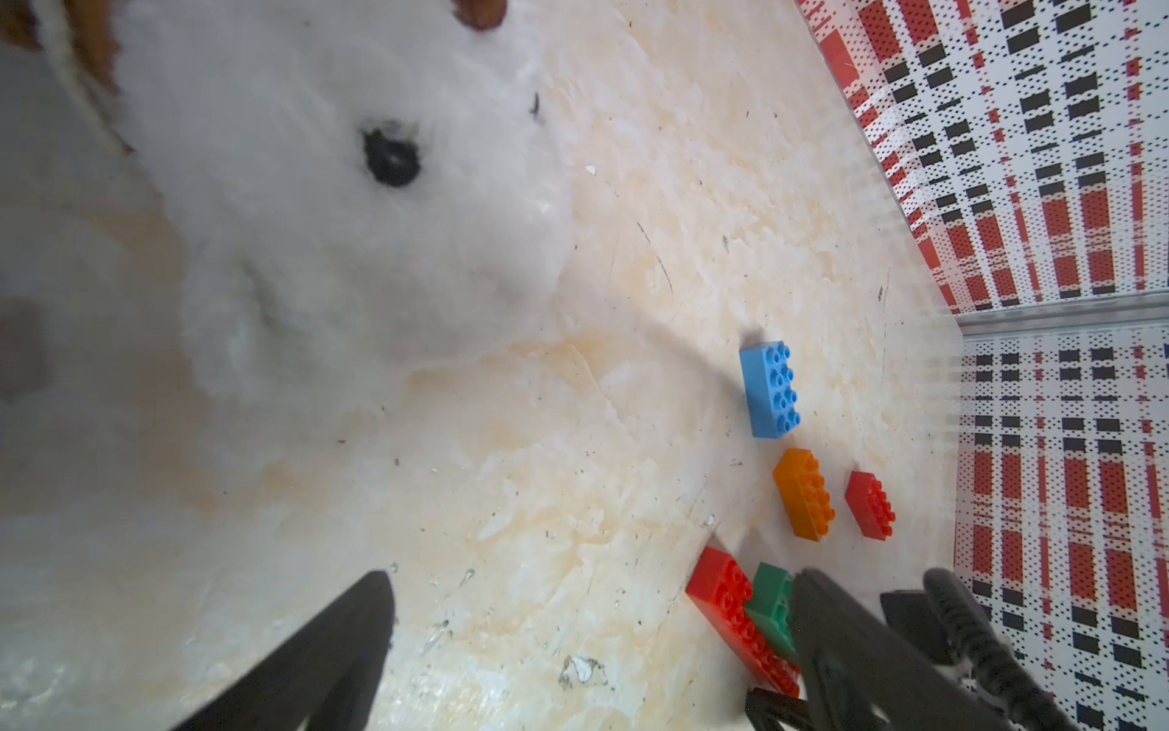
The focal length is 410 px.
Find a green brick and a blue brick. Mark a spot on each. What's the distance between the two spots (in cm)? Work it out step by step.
Green brick: at (765, 607), depth ≈ 26.0 cm
Blue brick: at (761, 359), depth ≈ 29.7 cm
Offset in the image plane ≈ 14.8 cm
Depth offset = 29.7 − 26.0 = 3.7 cm
Straight-line distance = √(offset in the image plane² + depth offset²) = √(14.8² + 3.7²) = 15.3 cm
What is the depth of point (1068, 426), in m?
0.636
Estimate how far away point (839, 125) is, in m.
0.451
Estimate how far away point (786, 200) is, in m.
0.367
